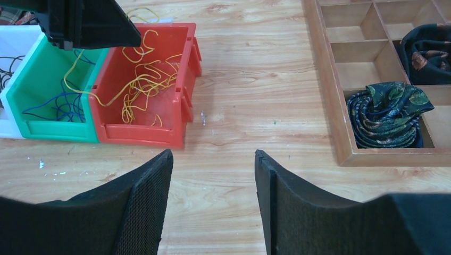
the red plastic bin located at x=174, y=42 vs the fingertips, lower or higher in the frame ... higher
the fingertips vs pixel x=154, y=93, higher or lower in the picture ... lower
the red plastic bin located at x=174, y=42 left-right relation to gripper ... left
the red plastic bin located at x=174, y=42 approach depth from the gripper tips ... 25.4 centimetres
